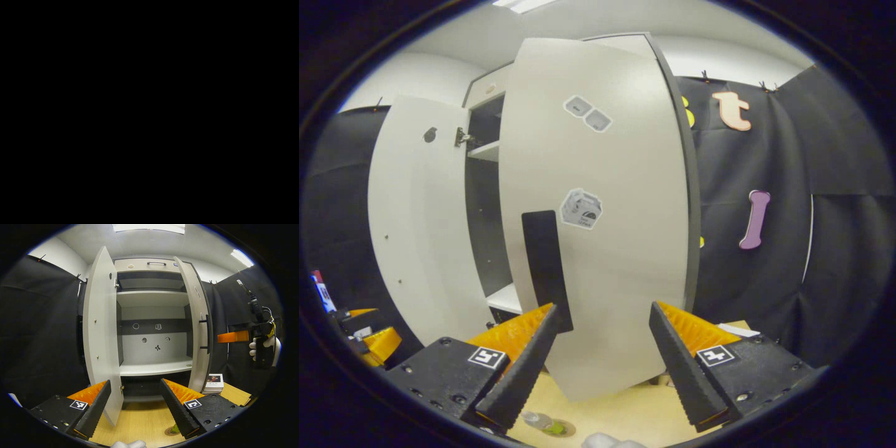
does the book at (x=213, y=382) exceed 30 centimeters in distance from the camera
yes
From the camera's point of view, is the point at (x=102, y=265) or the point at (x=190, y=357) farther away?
point at (x=190, y=357)
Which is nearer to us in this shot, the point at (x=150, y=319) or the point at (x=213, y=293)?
point at (x=150, y=319)
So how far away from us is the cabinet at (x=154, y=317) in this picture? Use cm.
68.5
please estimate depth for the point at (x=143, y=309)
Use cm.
67.5
